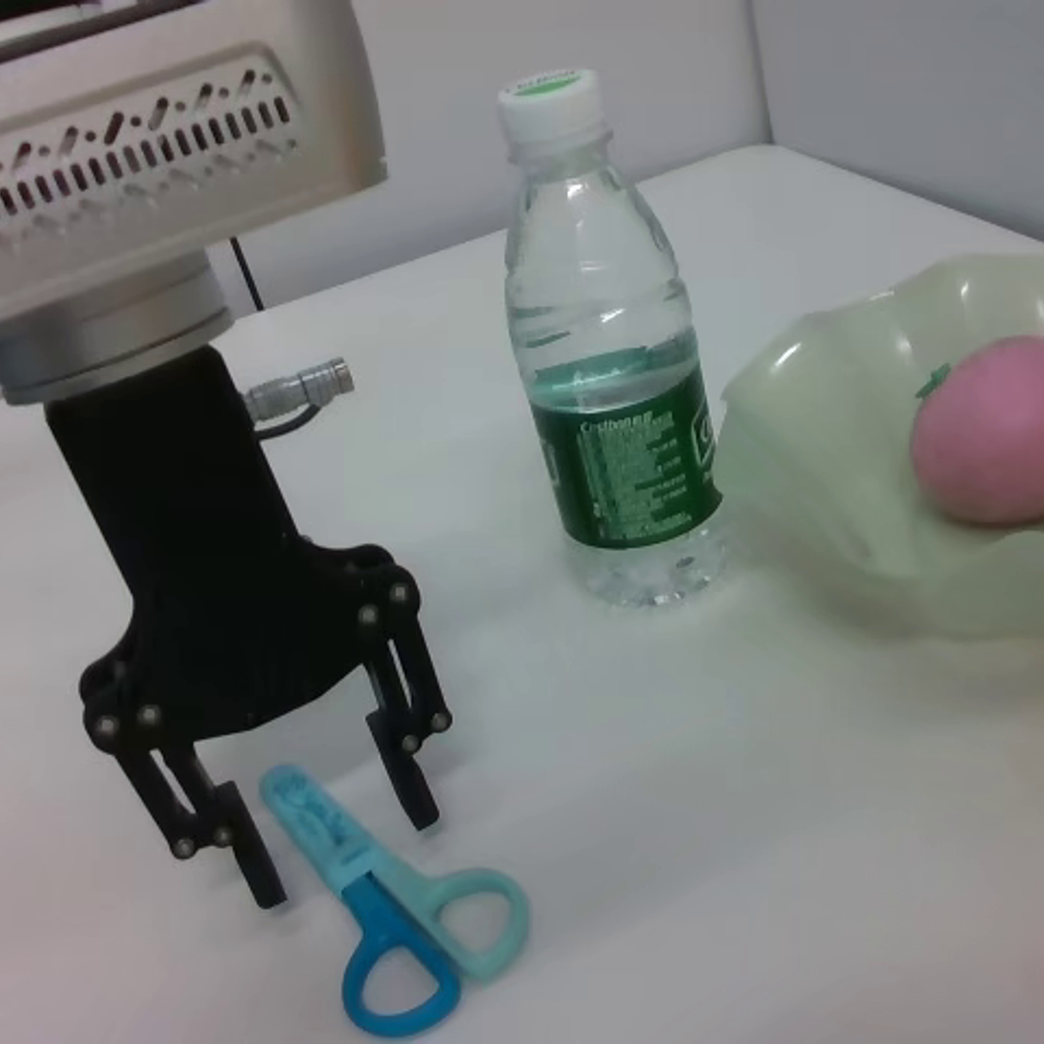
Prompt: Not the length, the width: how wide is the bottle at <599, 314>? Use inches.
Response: 2.3 inches.

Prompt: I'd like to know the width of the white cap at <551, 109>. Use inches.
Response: 1.2 inches.

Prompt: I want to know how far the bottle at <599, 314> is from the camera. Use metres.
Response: 0.407 metres.

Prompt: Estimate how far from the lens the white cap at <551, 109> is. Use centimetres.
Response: 38.4 centimetres.

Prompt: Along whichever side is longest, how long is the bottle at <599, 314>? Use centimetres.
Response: 17.7 centimetres.

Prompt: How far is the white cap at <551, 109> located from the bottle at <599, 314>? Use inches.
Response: 2.4 inches.

